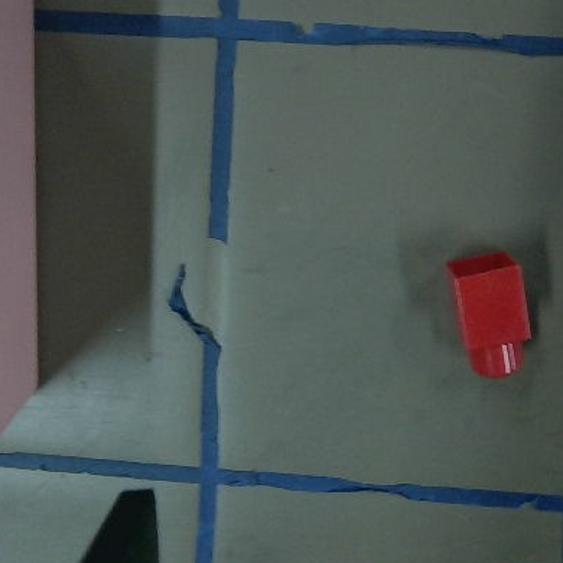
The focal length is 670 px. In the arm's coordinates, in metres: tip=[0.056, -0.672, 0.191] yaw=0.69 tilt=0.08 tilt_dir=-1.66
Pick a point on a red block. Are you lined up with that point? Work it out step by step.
Red block: at (492, 313)
Going straight down, the gripper lands at: (352, 317)
Offset right in the image: about 0.065 m
Offset up in the image: about 0.008 m
Image right, in the arm's axes = (cos(yaw), sin(yaw)) = (cos(0.69), sin(0.69)) = (0.771, 0.637)
Image up, in the arm's axes = (-sin(yaw), cos(yaw)) = (-0.637, 0.771)
Move = offset right * image right + offset up * image up = 0.065 * (0.771, 0.637) + 0.008 * (-0.637, 0.771) = (0.045, 0.048) m
Goal = tip + move = (0.056, -0.672) + (0.045, 0.048) = (0.101, -0.624) m
Length of the move = sqrt(0.045^2 + 0.048^2) = 0.066 m
Lined up (within 0.02 m)? 0.066 >= 0.02, so no
